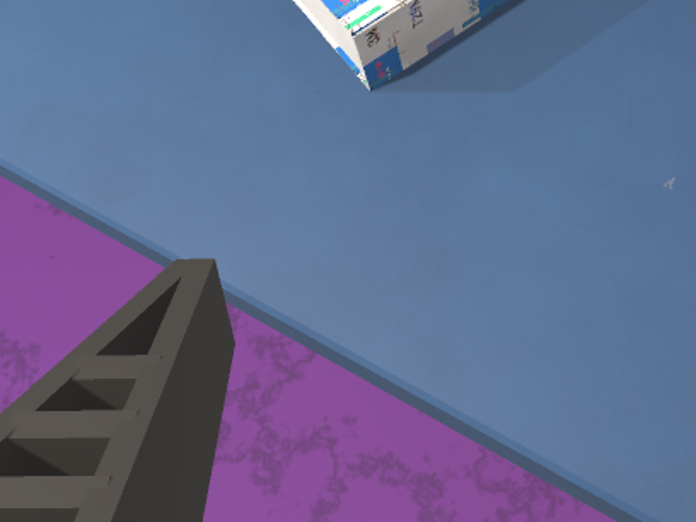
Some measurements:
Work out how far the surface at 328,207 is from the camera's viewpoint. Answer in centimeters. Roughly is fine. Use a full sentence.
Measured from the camera, the surface at 328,207 is 28 cm away.

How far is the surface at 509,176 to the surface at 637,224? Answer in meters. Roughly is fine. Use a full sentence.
The surface at 509,176 and the surface at 637,224 sit about 0.04 m from each other.

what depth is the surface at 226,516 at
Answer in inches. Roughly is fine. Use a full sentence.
Measured from the camera, the surface at 226,516 is 38 in away.

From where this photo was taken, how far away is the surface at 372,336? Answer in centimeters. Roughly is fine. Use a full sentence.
The distance from the camera to the surface at 372,336 is 26 cm.

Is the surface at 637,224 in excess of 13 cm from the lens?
Yes.

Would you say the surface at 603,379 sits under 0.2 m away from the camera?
No.

